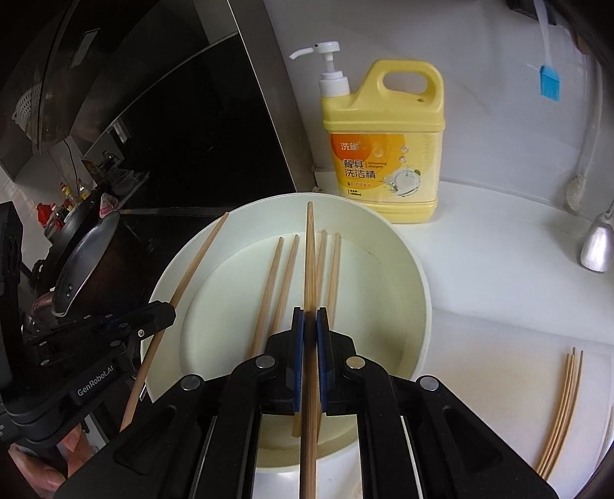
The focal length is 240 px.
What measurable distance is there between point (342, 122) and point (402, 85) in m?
0.09

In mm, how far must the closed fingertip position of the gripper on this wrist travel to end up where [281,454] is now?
123

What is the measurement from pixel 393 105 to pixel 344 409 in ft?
0.83

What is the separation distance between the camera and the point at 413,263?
186mm

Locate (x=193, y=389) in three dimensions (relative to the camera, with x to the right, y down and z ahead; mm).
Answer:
(-36, 40, 60)

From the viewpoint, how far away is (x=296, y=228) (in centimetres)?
31.1

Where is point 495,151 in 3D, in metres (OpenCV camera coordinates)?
(0.266, -0.157, 0.228)

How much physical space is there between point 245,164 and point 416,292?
0.30 meters

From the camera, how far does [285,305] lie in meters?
0.25

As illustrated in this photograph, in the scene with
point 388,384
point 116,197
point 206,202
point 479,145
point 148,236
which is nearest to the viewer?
point 388,384

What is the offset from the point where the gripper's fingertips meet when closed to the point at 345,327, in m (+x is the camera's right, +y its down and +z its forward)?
(0.035, 0.027, 0.094)

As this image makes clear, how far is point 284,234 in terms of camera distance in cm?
31.9

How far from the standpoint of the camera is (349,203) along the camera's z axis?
0.818 feet

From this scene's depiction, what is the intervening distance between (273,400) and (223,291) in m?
0.24

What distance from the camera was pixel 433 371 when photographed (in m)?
0.18

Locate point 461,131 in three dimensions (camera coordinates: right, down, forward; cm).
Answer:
(20.9, -17.8, 23.7)

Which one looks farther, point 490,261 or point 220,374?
point 490,261

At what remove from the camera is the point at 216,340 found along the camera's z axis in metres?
0.25

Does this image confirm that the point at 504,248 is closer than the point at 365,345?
No

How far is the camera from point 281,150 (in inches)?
11.51

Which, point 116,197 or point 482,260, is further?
point 116,197

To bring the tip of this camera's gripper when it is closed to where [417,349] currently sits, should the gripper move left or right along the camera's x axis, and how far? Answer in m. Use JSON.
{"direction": "right", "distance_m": 0.078}

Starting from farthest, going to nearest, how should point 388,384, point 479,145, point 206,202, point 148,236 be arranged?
1. point 148,236
2. point 206,202
3. point 479,145
4. point 388,384

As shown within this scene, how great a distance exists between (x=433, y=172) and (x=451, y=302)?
152 mm

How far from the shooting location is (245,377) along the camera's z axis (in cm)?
6.8

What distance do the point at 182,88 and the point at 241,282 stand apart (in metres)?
0.30

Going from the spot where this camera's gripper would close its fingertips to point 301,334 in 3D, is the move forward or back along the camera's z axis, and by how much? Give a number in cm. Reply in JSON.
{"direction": "back", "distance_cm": 3.1}
